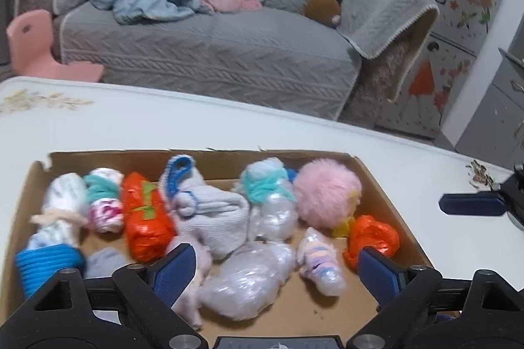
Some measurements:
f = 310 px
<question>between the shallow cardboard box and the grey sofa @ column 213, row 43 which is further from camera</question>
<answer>The grey sofa.</answer>
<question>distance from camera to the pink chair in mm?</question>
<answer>752 millimeters.</answer>
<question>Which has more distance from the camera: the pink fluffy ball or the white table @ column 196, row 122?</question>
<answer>The white table.</answer>
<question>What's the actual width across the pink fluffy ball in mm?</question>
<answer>65 millimeters.</answer>
